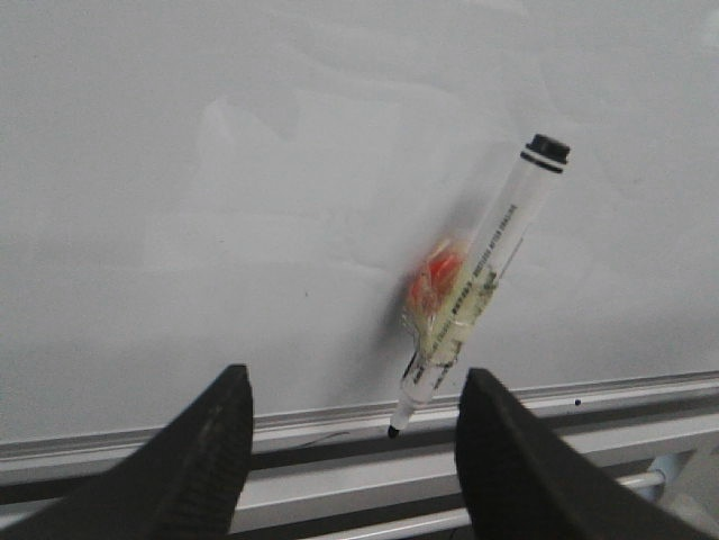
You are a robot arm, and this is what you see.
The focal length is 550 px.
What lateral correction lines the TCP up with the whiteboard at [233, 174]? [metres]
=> 0.036 m to the left or so.
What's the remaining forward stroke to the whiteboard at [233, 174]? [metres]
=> I'd say 0.063 m.
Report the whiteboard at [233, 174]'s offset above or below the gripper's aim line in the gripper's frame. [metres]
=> That's 0.035 m up, gripper frame.
